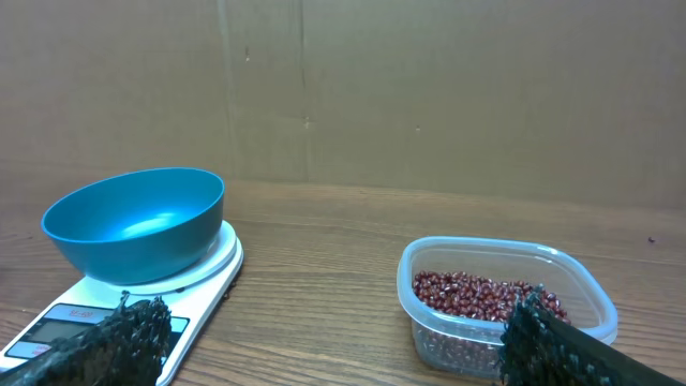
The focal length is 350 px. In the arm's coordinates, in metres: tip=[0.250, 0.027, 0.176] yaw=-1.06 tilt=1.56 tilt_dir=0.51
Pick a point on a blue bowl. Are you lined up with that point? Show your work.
Blue bowl: pixel (135, 221)
Going straight down, the gripper lands: below the picture
Gap right in the picture ~ -0.248 m
Gap up in the picture ~ 0.289 m
Picture right, in the arm's axes = (cos(yaw), sin(yaw)) = (cos(-1.06), sin(-1.06)) = (0.489, -0.872)
Picture up, in the arm's axes = (-sin(yaw), cos(yaw)) = (0.872, 0.489)
Move = gap right * picture right + gap up * picture up = -0.248 * (0.489, -0.872) + 0.289 * (0.872, 0.489) = (0.131, 0.358) m
Target = tip + move = (0.250, 0.027) + (0.131, 0.358) = (0.381, 0.385) m
Length of the move = sqrt(0.131**2 + 0.358**2) = 0.381 m
Lined up (within 0.02 m)? 0.381 >= 0.02, so no
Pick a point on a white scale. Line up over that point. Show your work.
White scale: pixel (75, 321)
Going straight down, the gripper lands: below the picture
Gap right in the picture ~ -0.243 m
Gap up in the picture ~ 0.161 m
Picture right, in the arm's axes = (cos(yaw), sin(yaw)) = (cos(-1.06), sin(-1.06)) = (0.489, -0.872)
Picture up, in the arm's axes = (-sin(yaw), cos(yaw)) = (0.872, 0.489)
Move = gap right * picture right + gap up * picture up = -0.243 * (0.489, -0.872) + 0.161 * (0.872, 0.489) = (0.022, 0.291) m
Target = tip + move = (0.250, 0.027) + (0.022, 0.291) = (0.272, 0.318) m
Length of the move = sqrt(0.022**2 + 0.291**2) = 0.292 m
Lined up before the move (within 0.02 m)? 0.292 >= 0.02, so no
